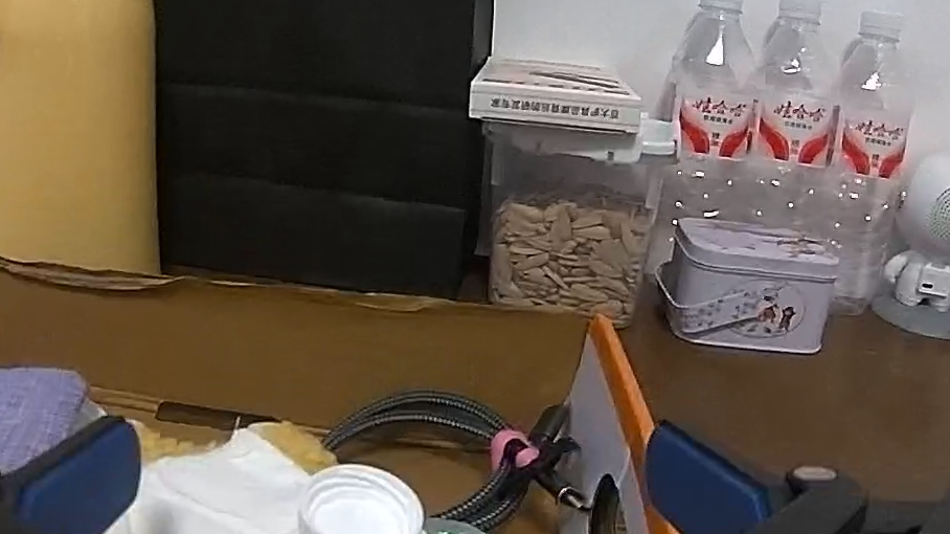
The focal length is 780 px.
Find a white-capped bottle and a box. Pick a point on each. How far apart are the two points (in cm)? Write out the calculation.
White-capped bottle: at (361, 521), depth ≈ 17.5 cm
Box: at (615, 354), depth ≈ 27.2 cm
Offset across the image ≈ 9.1 cm
Depth offset = 27.2 − 17.5 = 9.7 cm
Total distance = √(offset across the image² + depth offset²) = √(9.1² + 9.7²) = 13.3 cm
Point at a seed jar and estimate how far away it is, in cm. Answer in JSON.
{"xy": [568, 218], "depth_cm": 46.3}
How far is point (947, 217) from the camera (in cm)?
46.4
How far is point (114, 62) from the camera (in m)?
0.410
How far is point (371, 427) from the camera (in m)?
0.317
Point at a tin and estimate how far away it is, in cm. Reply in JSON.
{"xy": [751, 286], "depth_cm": 44.4}
